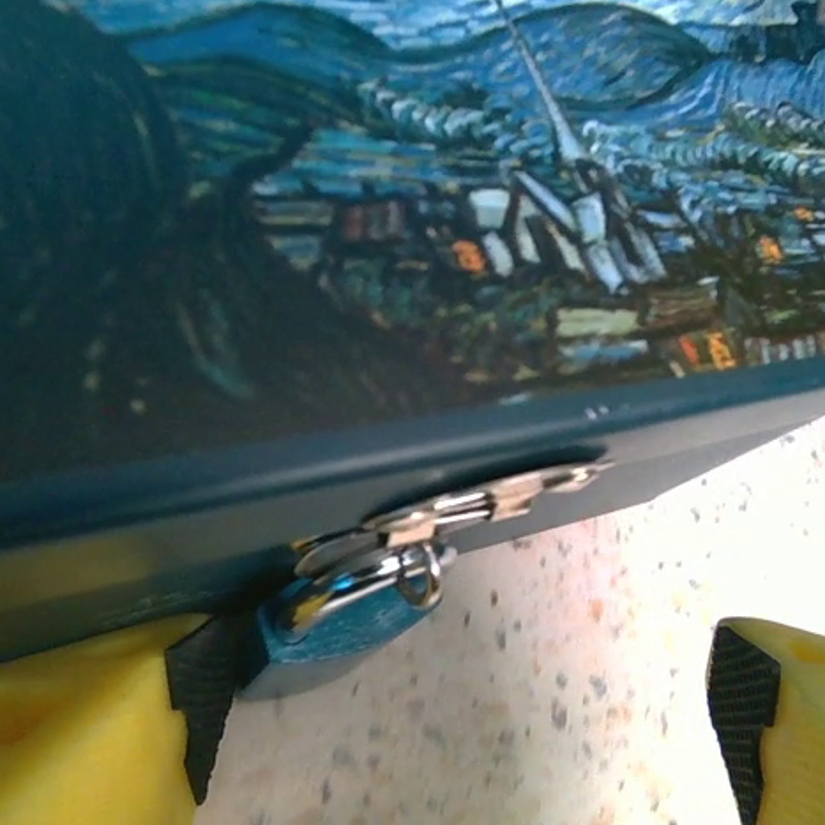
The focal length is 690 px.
Give me the range from the camera to the padlock at pixel (341, 617). No need to be exact. Don't use digits.

Eight centimetres

For alignment with the padlock at pixel (341, 617), would you move the gripper left or right?

Left

